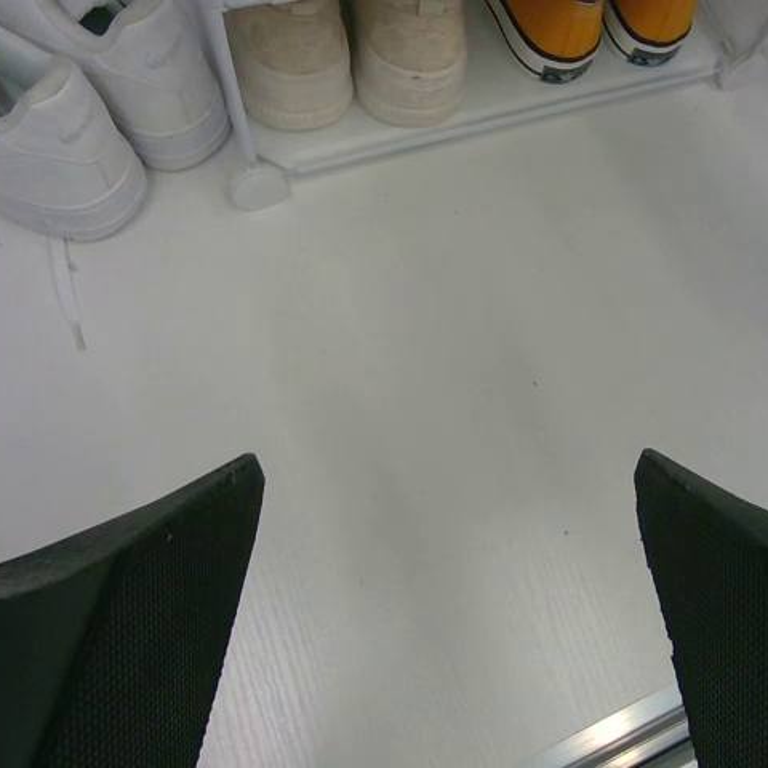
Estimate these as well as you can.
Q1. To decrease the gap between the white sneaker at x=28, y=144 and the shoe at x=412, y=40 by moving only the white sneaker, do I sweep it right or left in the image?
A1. right

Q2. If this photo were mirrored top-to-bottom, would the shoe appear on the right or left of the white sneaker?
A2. right

